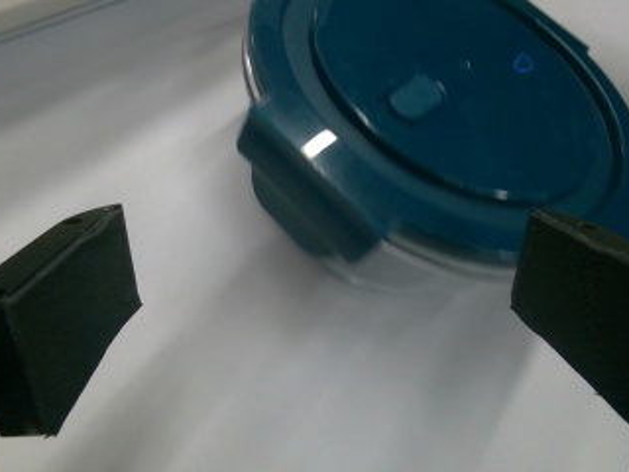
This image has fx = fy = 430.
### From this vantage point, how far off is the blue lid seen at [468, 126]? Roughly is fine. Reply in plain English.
The blue lid seen at [468, 126] appears at a camera distance of 14 cm.

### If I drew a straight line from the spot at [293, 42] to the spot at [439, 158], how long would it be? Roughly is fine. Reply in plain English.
The real-world distance between the spot at [293, 42] and the spot at [439, 158] is approximately 6 cm.

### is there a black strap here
No

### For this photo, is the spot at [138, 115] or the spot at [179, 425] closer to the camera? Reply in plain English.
Depth-wise, of the spot at [138, 115] and the spot at [179, 425], the nearer is the spot at [179, 425].

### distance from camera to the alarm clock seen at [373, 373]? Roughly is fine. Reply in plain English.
I can't see the alarm clock here.

